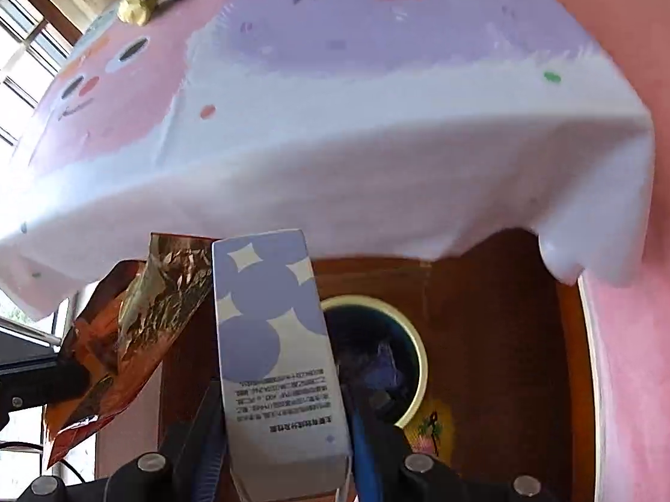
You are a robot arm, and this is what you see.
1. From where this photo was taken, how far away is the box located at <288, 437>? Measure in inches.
4.0in
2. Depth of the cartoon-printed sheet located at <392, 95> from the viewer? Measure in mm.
198mm
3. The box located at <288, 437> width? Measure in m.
0.035m
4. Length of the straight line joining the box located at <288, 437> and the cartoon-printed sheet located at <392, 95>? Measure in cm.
19.9cm
